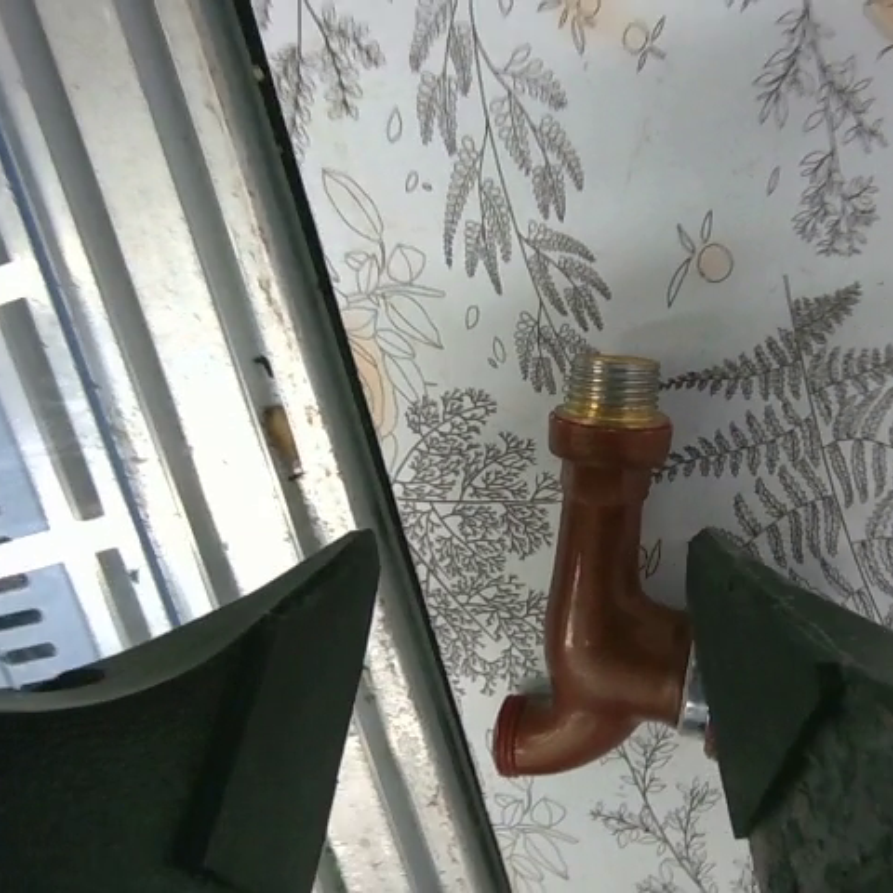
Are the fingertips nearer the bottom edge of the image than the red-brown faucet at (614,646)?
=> No.
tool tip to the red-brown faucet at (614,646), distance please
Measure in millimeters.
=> The Euclidean distance from the gripper fingertips to the red-brown faucet at (614,646) is 34 mm.
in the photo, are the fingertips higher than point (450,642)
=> Yes.
